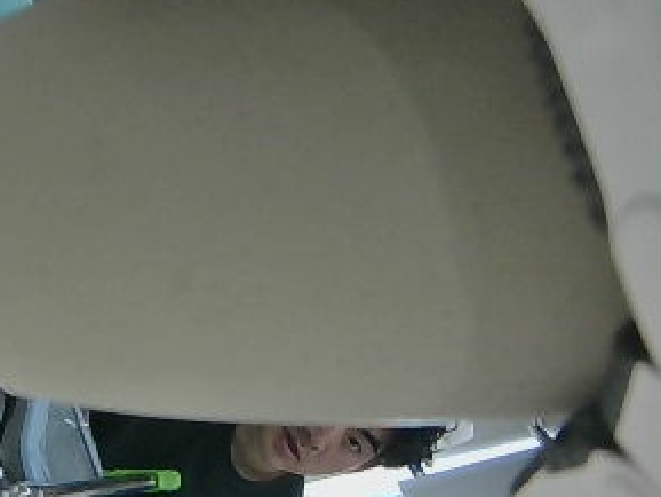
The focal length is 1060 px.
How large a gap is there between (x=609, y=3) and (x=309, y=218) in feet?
0.13

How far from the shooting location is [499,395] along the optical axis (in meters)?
0.11

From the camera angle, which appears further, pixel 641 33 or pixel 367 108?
pixel 367 108

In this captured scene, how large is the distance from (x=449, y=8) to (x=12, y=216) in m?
0.05

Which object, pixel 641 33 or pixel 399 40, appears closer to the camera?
pixel 641 33

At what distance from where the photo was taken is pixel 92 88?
116 mm

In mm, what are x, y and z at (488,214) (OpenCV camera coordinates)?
(15, -3, 103)

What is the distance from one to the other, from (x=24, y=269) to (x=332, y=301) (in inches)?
1.43

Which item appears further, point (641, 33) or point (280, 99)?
point (280, 99)

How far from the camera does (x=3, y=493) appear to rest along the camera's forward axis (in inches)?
24.72

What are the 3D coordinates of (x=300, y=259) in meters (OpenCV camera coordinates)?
(-0.003, 0.001, 0.108)

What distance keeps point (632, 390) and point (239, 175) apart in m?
0.04

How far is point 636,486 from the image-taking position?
10.2cm

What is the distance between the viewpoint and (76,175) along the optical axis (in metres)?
0.12

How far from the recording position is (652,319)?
89 mm

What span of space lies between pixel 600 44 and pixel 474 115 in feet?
0.08

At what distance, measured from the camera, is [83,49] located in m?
0.12

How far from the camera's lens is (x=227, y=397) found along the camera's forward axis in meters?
0.12

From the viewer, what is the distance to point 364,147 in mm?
106

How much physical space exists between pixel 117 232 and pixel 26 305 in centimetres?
1.6

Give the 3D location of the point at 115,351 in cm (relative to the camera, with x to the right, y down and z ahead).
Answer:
(-2.4, 1.2, 11.8)
